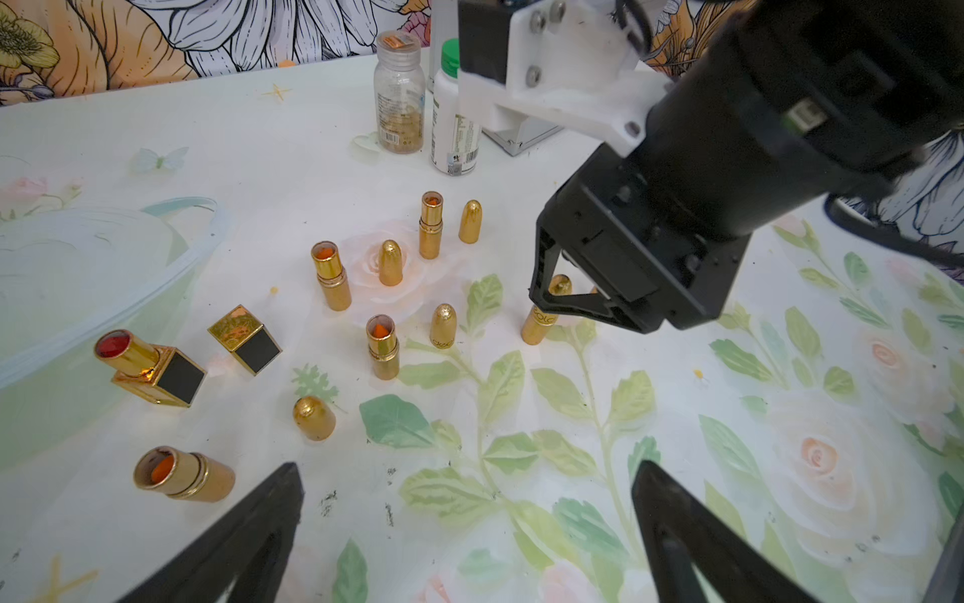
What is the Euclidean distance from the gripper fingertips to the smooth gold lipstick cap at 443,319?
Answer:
The gap between the jaw tips and the smooth gold lipstick cap at 443,319 is about 147 mm.
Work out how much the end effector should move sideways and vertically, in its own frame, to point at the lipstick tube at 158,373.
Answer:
In the gripper frame, pointing the fingers straight at the lipstick tube at 158,373 calls for a shift of 177 mm to the left and 37 mm down.
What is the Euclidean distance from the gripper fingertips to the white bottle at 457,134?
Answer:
The gap between the jaw tips and the white bottle at 457,134 is about 305 mm.
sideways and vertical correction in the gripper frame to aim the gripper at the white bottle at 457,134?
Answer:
To line the gripper up with the white bottle at 457,134 in its own frame, it should move 14 mm to the left and 66 mm up.
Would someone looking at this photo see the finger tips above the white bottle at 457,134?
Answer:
No.
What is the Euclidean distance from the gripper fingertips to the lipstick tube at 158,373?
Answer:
The gap between the jaw tips and the lipstick tube at 158,373 is about 201 mm.
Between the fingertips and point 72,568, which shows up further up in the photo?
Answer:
The fingertips are further up in the photo.
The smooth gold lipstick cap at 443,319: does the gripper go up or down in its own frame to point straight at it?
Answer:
To aim directly at the smooth gold lipstick cap at 443,319, the end effector must shift, in its own frame, down.
